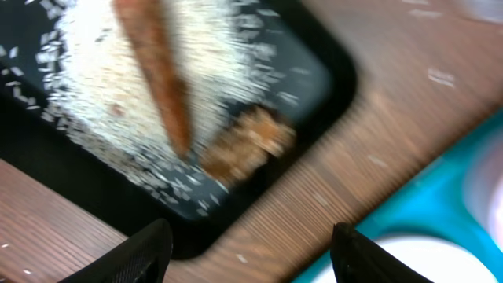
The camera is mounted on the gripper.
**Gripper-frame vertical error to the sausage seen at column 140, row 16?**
up by 7.3 centimetres

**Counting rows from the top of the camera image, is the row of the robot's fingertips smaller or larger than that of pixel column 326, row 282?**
smaller

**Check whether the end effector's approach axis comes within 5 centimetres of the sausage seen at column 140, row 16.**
no

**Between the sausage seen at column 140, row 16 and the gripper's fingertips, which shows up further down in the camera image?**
the gripper's fingertips

